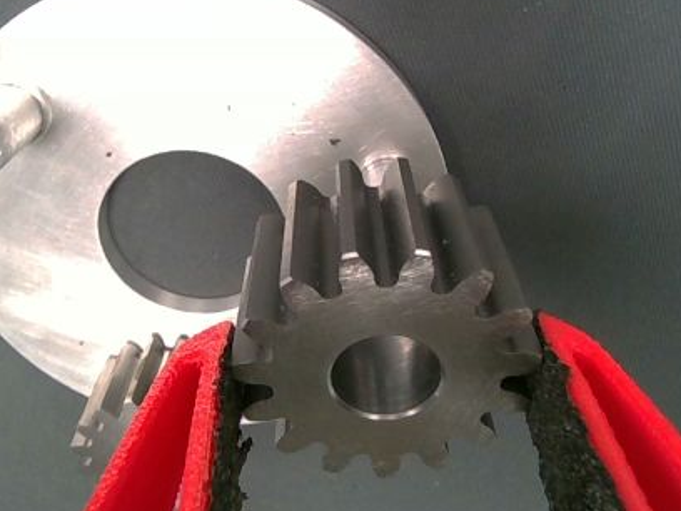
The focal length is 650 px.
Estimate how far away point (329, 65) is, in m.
0.15
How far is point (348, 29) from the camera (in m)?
0.14
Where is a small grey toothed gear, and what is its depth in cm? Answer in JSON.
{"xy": [383, 318], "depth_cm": 8.1}
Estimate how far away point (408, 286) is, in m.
0.08
